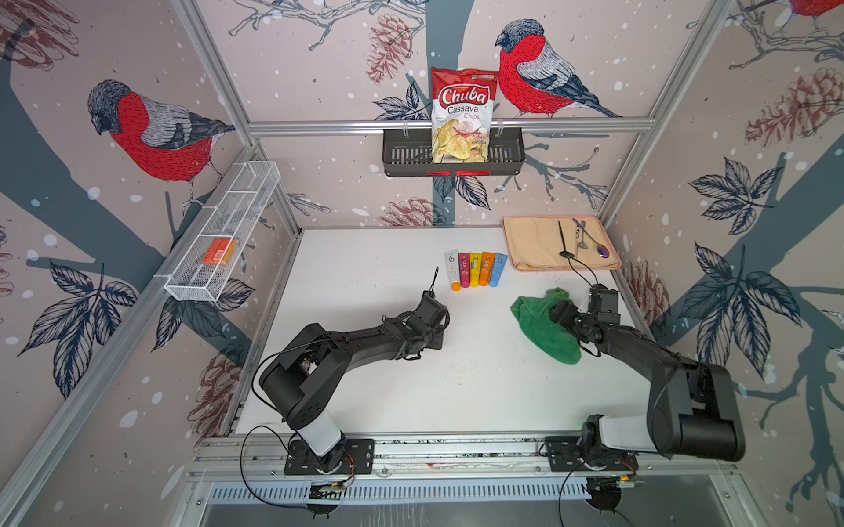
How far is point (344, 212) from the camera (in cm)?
124.0
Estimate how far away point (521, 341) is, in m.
0.94
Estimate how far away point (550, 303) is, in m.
0.97
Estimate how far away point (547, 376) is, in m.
0.87
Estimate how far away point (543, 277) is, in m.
1.08
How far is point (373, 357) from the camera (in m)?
0.57
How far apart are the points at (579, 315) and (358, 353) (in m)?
0.59
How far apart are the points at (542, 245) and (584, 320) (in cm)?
42.0
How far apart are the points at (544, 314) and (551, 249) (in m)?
0.29
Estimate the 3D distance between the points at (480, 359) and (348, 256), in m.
0.57
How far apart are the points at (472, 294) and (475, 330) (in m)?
0.13
